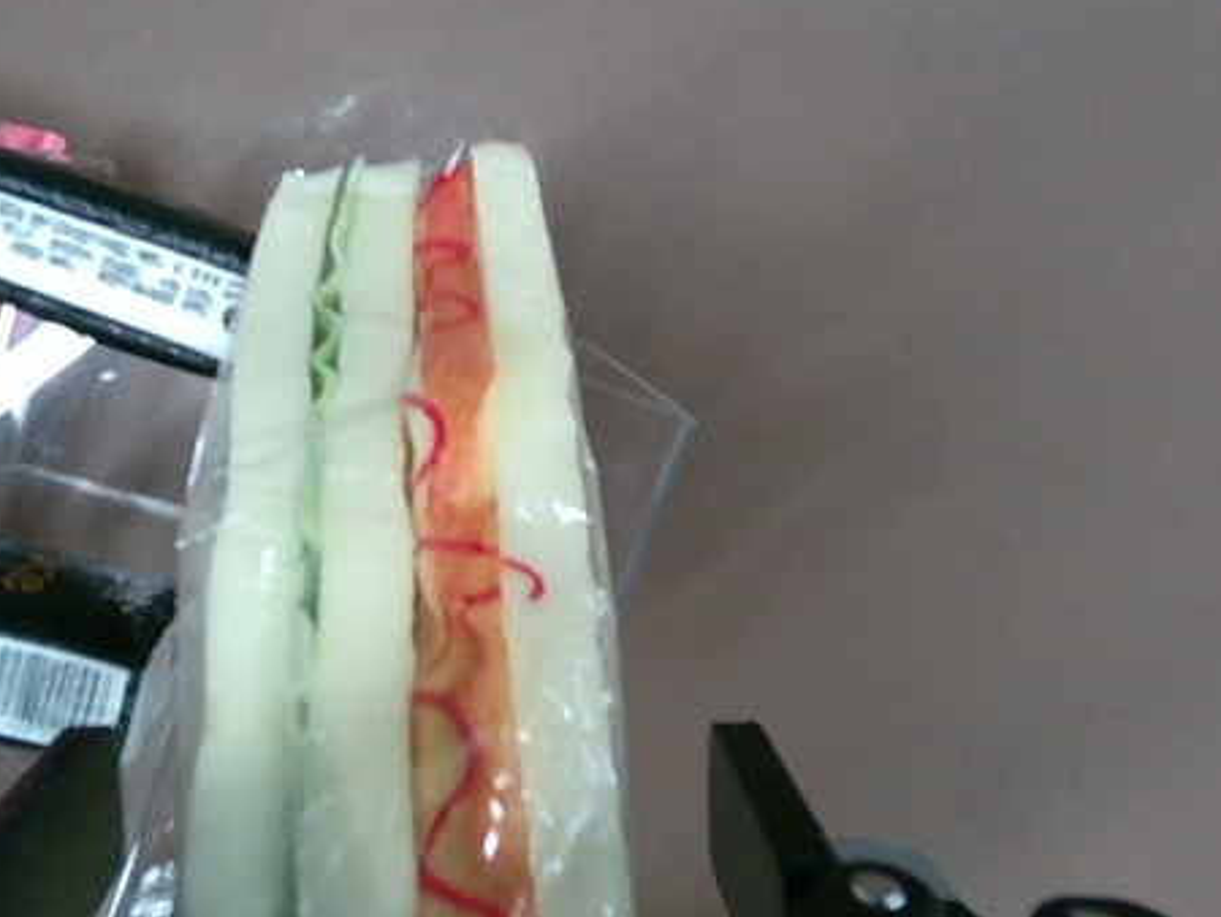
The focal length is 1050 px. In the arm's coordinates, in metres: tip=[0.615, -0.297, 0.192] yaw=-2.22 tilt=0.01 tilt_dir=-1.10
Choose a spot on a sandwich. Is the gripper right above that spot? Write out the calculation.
Sandwich: at (411, 622)
Where the gripper would land: (424, 737)
Offset right in the picture ≈ 0.000 m
Offset up in the picture ≈ 0.024 m
Picture right, in the arm's axes = (cos(yaw), sin(yaw)) = (cos(-2.22), sin(-2.22)) = (-0.605, -0.797)
Picture up, in the arm's axes = (-sin(yaw), cos(yaw)) = (0.797, -0.605)
Move = offset right × picture right + offset up × picture up = 0.000 × (-0.605, -0.797) + 0.024 × (0.797, -0.605) = (0.019, -0.015) m
Goal = tip + move = (0.615, -0.297) + (0.019, -0.015) = (0.634, -0.312) m
Length of the move = √(0.019² + (-0.015)²) = 0.024 m
Lined up (within 0.02 m)? 0.024 ≥ 0.02, so no
